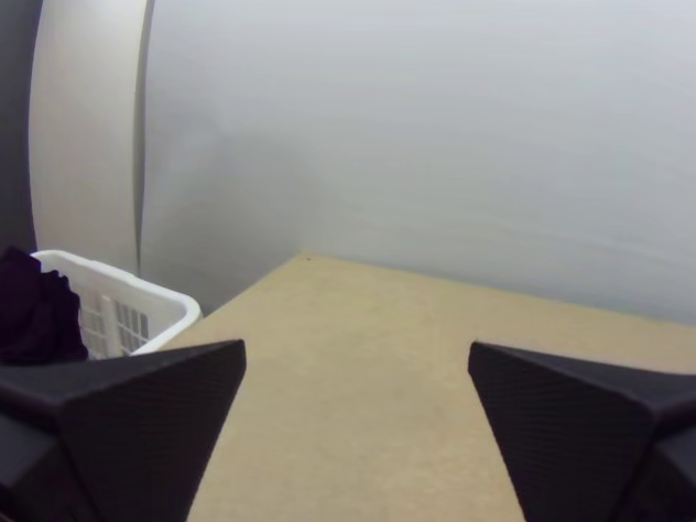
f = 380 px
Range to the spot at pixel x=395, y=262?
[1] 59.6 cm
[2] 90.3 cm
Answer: [1] 59.6 cm
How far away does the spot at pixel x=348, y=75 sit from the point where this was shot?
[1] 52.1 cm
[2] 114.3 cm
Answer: [1] 52.1 cm
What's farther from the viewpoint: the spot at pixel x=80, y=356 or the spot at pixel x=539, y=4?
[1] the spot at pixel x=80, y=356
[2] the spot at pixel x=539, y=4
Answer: [1] the spot at pixel x=80, y=356
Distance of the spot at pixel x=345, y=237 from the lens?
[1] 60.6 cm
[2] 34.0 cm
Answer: [1] 60.6 cm
